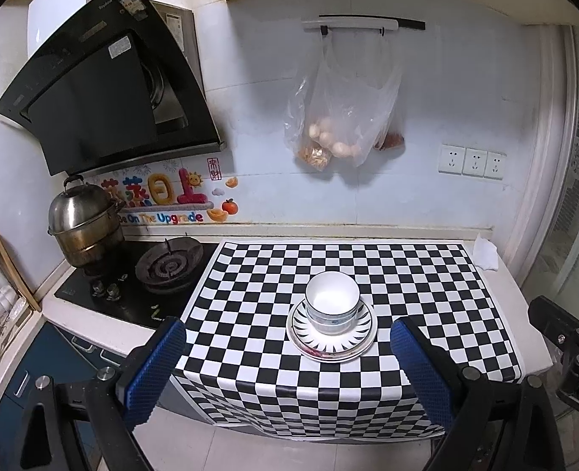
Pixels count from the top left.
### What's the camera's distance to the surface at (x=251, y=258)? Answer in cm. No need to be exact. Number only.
82

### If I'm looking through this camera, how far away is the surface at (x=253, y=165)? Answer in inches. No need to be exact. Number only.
31

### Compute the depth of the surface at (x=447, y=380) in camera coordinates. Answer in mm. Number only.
65

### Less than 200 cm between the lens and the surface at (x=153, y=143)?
yes

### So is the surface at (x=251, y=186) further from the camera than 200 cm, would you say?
no

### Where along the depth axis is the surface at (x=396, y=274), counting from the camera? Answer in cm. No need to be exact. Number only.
70

